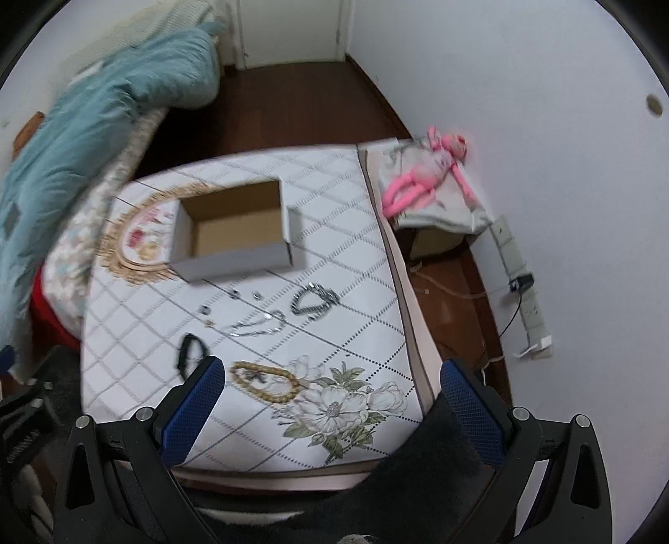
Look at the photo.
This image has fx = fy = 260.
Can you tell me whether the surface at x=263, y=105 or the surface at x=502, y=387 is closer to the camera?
the surface at x=502, y=387
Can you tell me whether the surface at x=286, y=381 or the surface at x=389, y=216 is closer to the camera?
the surface at x=286, y=381
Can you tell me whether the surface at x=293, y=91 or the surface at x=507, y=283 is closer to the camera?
the surface at x=507, y=283
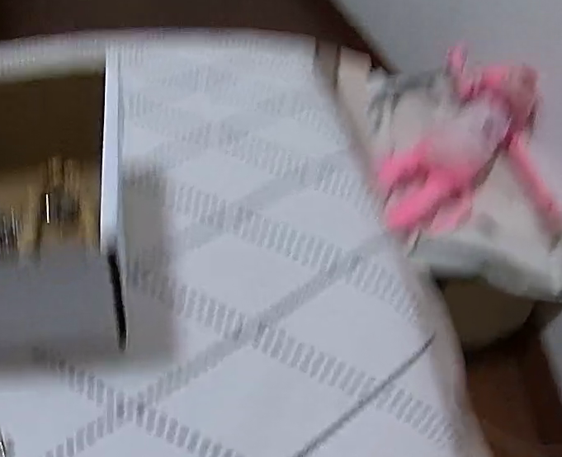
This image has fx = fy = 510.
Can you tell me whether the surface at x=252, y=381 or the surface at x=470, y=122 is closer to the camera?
the surface at x=252, y=381
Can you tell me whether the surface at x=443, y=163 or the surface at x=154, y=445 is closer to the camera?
the surface at x=154, y=445
